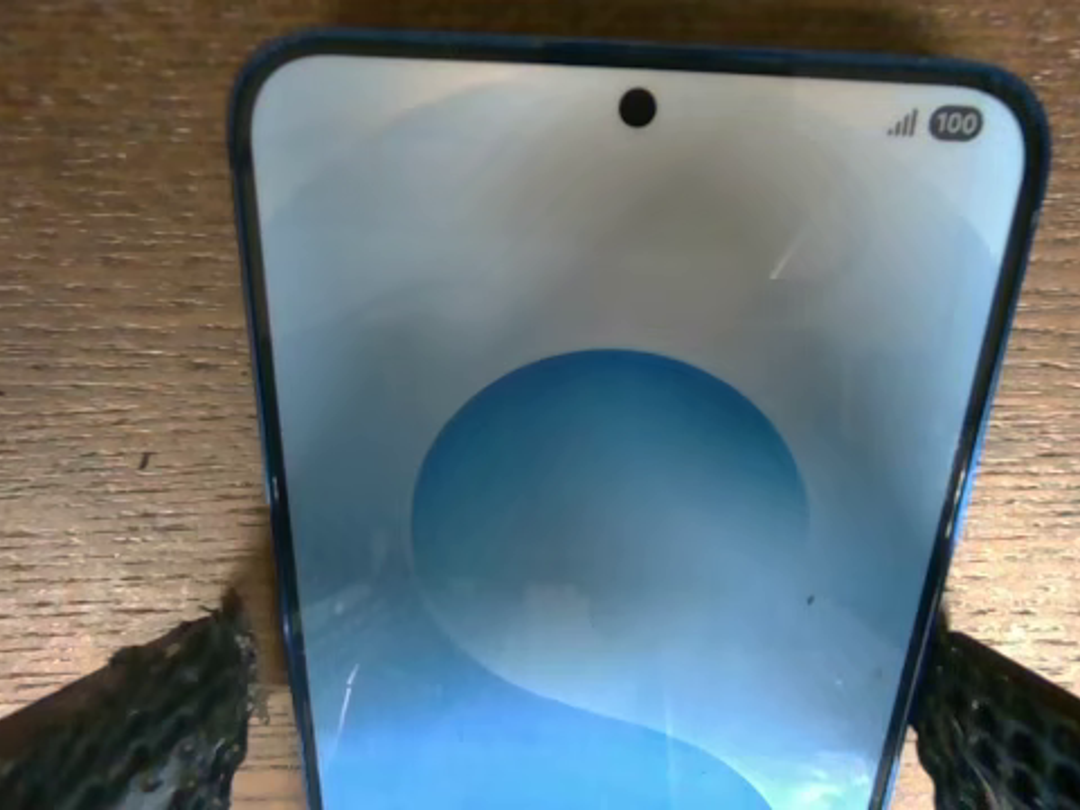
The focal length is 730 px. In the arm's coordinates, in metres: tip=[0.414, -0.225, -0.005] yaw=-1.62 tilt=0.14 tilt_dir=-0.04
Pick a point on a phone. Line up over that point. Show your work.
Phone: at (550, 496)
Spot straight below the gripper: (587, 664)
Error right in the image ≈ -0.004 m
Error up in the image ≈ 0.028 m
Image right, in the arm's axes = (cos(yaw), sin(yaw)) = (cos(-1.62), sin(-1.62)) = (-0.049, -0.999)
Image up, in the arm's axes = (-sin(yaw), cos(yaw)) = (0.999, -0.049)
Move = error right * image right + error up * image up = -0.004 * (-0.049, -0.999) + 0.028 * (0.999, -0.049) = (0.028, 0.003) m
Goal = tip + move = (0.414, -0.225) + (0.028, 0.003) = (0.442, -0.222) m
Length of the move = sqrt(0.028^2 + 0.003^2) = 0.028 m
Lined up before moving (within 0.02 m)? 0.028 >= 0.02, so no
